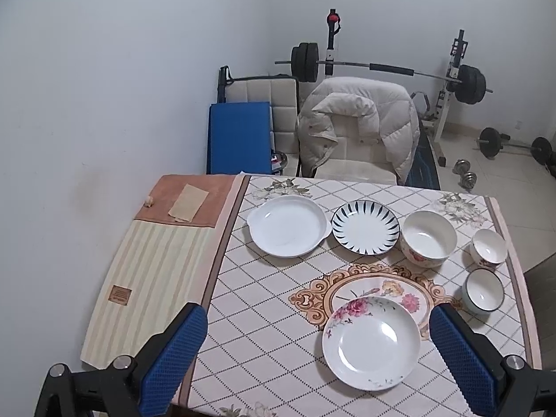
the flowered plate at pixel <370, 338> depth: 54.0 cm
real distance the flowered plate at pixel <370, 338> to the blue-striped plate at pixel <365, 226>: 30.8 cm
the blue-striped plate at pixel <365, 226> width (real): 18.6 cm
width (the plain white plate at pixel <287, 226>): 20.5 cm
